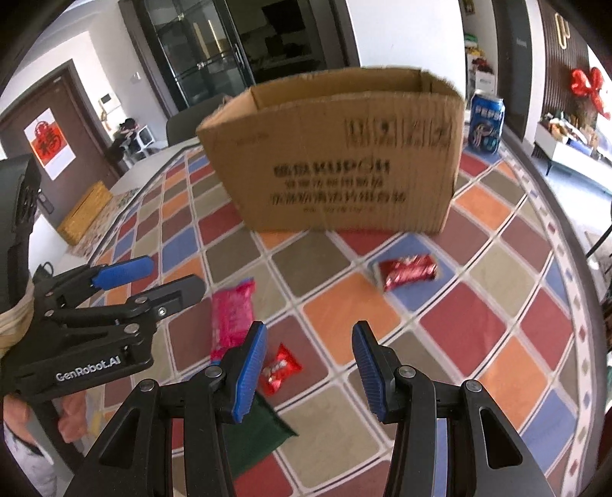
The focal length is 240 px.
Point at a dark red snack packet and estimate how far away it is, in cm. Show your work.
Position in the image: (394, 273)
Edge pixels: (403, 257), (408, 283)
Size in pixels = √((408 - 403)² + (283 - 257)²) = 26 px
Physical size ≈ 2.3 cm
Distance from the camera = focal length · physical size / size in pixels = 240 · 2.3 / 26 = 21.2 cm
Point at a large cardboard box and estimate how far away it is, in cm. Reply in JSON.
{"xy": [345, 149], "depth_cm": 17.0}
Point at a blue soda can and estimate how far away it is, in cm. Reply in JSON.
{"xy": [481, 133], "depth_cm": 27.3}
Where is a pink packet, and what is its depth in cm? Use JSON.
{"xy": [232, 306], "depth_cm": 21.4}
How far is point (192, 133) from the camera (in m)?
0.791
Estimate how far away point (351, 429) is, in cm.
14.3
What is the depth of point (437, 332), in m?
0.171
